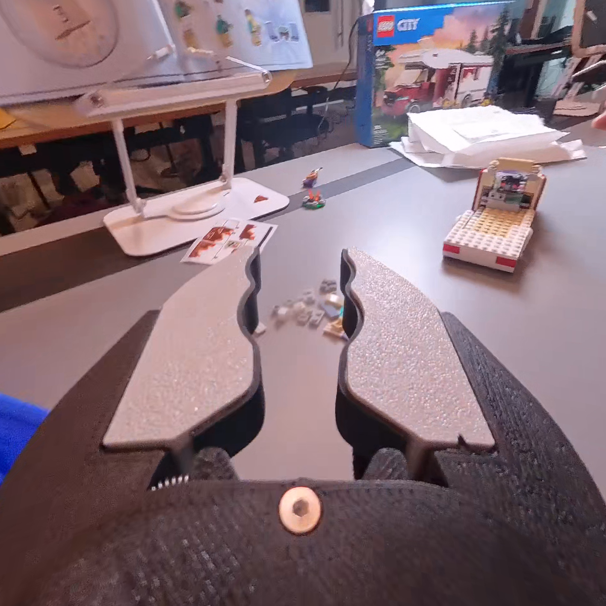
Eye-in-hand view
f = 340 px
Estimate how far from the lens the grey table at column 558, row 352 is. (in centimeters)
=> 24.9 cm
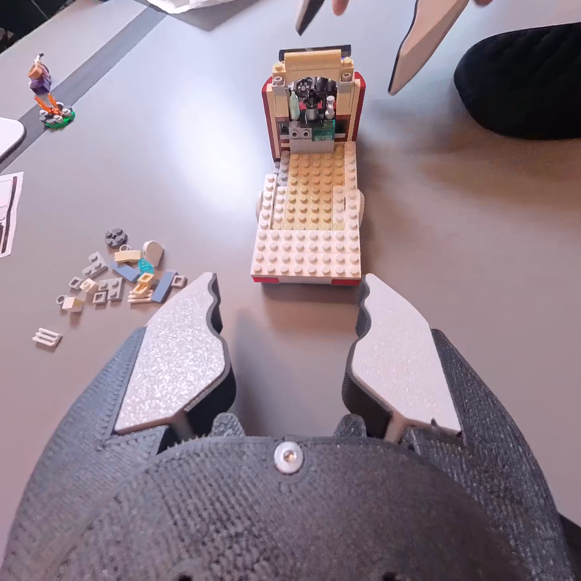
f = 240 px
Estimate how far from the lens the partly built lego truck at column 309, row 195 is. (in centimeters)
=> 16.9 cm
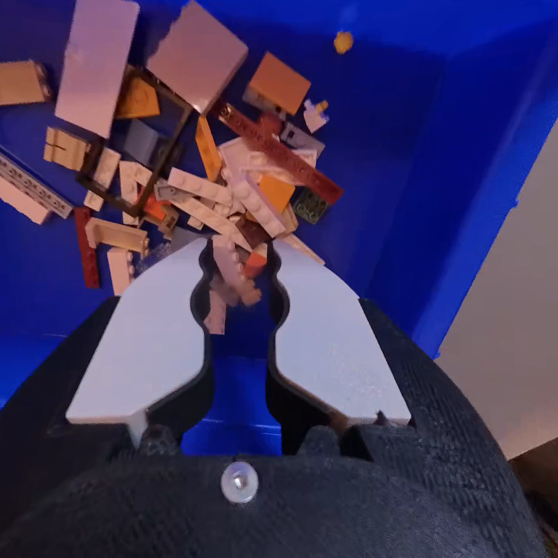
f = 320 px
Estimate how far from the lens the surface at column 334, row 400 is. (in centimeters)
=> 7.0 cm
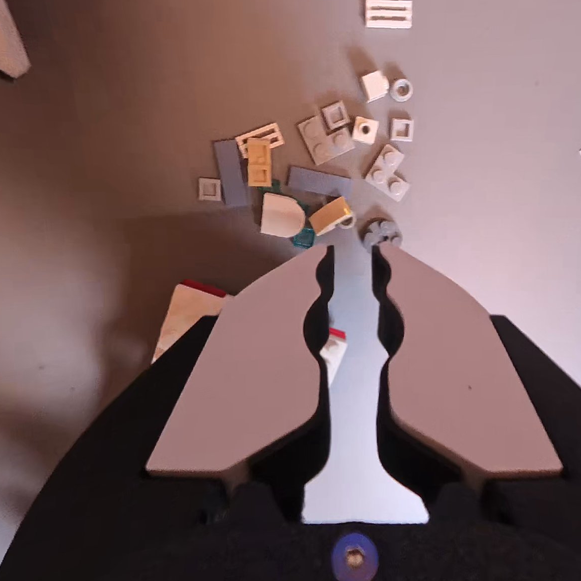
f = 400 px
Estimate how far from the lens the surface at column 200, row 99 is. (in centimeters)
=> 15.1 cm
